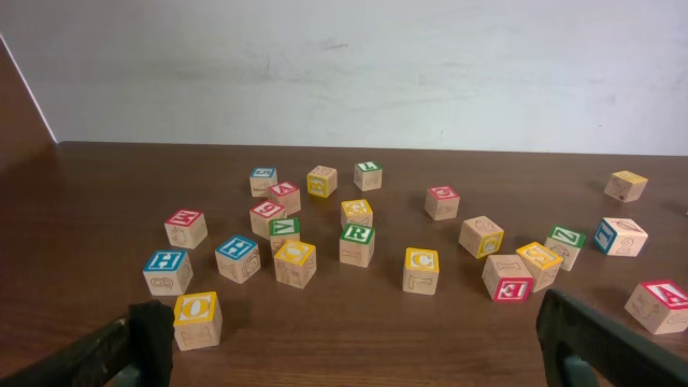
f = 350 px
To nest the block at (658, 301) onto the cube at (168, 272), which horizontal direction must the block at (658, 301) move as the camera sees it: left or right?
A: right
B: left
B
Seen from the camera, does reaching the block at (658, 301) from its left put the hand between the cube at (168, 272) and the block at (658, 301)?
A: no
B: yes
B
